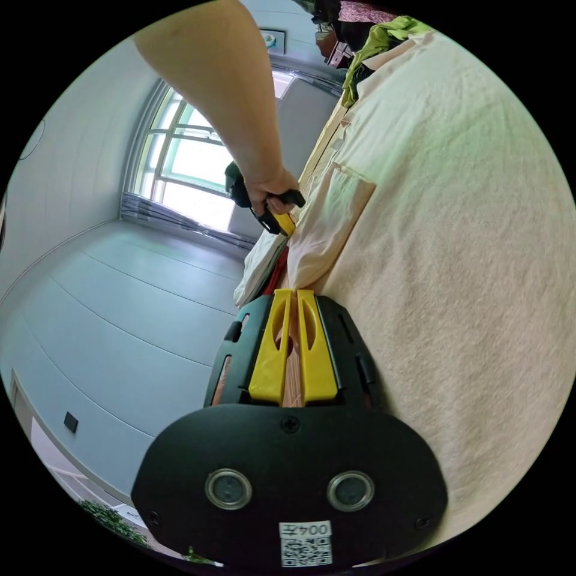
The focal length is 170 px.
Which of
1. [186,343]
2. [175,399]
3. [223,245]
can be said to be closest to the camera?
[175,399]

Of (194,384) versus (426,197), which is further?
(194,384)

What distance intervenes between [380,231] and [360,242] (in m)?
0.03

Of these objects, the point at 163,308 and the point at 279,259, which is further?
the point at 163,308

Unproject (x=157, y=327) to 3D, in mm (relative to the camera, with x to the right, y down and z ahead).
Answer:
(-1096, 283, 1138)

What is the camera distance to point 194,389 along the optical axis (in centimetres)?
95.6

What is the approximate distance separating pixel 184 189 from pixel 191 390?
263.8 cm

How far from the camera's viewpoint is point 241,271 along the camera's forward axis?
89.17 inches

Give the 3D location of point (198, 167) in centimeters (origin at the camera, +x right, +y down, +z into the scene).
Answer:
(-131.9, -183.8, 184.4)

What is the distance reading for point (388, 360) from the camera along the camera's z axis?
3.73 inches

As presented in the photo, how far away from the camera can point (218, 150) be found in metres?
1.72

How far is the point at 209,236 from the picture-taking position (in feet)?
7.42

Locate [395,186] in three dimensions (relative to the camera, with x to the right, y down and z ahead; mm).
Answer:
(110, -111, 134)

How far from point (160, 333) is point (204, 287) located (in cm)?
74.9

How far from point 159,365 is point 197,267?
4.353 ft

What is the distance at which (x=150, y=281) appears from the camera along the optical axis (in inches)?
56.53

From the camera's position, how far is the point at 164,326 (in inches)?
46.66

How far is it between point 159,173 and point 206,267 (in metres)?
1.80

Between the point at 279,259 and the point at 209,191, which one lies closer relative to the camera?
the point at 279,259

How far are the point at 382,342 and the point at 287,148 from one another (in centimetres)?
246.9

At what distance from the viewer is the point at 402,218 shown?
0.389 feet

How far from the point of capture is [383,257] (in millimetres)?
130

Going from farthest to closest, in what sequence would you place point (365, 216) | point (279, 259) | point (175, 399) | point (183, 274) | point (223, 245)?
point (223, 245)
point (183, 274)
point (175, 399)
point (279, 259)
point (365, 216)
